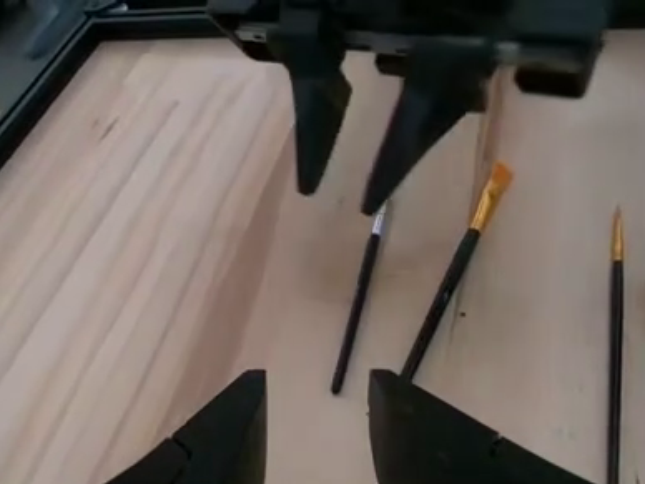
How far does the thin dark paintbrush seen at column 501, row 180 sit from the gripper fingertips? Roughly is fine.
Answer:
around 28 centimetres
